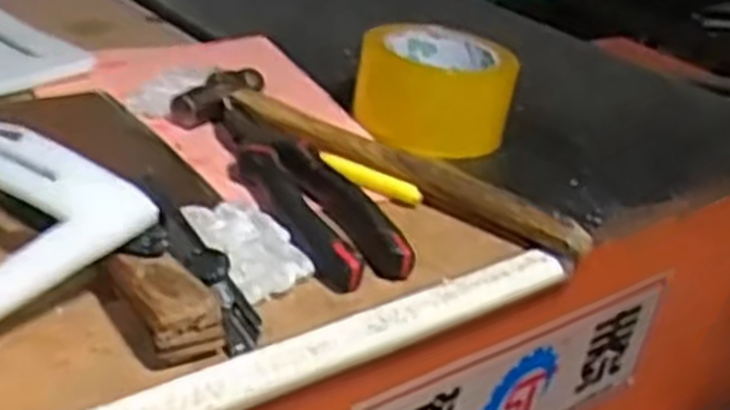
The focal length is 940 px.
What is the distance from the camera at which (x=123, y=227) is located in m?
0.422

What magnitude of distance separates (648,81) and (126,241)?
0.503 meters

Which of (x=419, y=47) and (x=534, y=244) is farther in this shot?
(x=419, y=47)

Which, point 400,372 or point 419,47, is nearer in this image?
point 400,372

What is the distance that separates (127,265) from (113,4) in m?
0.449

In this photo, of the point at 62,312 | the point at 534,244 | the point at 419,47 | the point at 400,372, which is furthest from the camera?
the point at 419,47

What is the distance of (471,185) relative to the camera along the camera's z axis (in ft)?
1.797

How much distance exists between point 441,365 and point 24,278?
0.216 metres

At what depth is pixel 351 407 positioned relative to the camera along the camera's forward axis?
45.9 centimetres

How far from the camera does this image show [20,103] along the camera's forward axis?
596 mm

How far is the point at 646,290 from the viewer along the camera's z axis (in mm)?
613

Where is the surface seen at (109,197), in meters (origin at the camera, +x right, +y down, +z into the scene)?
(-0.118, -0.003, 0.430)

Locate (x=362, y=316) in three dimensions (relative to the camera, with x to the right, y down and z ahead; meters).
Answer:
(-0.001, 0.053, 0.445)

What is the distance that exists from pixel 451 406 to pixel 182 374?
181 millimetres

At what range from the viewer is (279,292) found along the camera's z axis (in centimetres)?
44.8

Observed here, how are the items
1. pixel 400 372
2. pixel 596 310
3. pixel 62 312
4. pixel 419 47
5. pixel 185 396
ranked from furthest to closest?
pixel 419 47, pixel 596 310, pixel 400 372, pixel 62 312, pixel 185 396

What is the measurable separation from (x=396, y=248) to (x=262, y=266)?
71 mm

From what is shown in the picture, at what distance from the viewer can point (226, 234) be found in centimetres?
47.6

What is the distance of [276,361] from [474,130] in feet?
0.930

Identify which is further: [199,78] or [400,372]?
[199,78]

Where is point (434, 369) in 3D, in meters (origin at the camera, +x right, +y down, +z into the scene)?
(0.036, 0.086, 0.494)

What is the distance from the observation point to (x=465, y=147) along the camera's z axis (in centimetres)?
64.2

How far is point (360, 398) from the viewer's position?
458 millimetres
